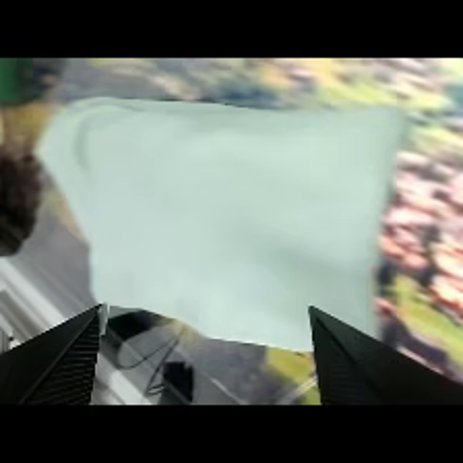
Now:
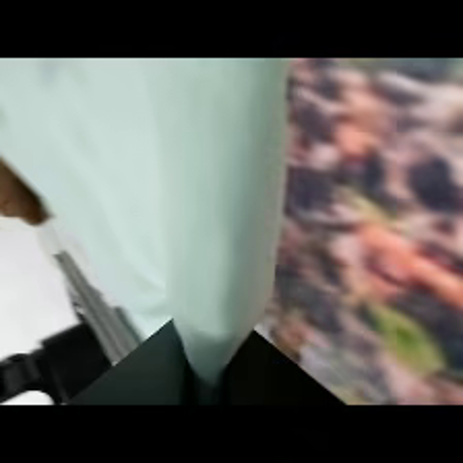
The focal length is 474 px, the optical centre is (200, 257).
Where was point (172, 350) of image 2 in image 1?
on the gripper
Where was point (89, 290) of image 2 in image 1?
[27, 316]
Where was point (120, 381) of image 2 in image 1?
on the gripper
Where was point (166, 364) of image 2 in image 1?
on the gripper
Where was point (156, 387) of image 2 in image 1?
on the gripper
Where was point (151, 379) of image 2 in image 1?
on the gripper
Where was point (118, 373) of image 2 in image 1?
on the gripper
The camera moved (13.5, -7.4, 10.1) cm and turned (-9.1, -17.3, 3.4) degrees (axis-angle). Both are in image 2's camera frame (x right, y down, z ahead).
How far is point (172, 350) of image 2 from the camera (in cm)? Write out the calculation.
Match in image 1: it moves with the camera, so can't triangulate
Estimated depth ≈ 12.8 cm
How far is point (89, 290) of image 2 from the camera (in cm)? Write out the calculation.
Match in image 1: (27, 316)
Lens distortion: small
Without the rotation = (27, 316) rotated by (9.1, 17.3, -3.4) degrees = (179, 244)
Shift in x = 179 − 89 = 90 px
Pixels from centre = 179 − 200 = -21 px
Depth = (focal length × move right − pixels from centre × move ahead) ÷ shift = (474 × 13.5 − (-21) × 10.1) ÷ 90 = (6399 − (-212.1)) ÷ 90 = 6611.1 ÷ 90 = 73.5 cm
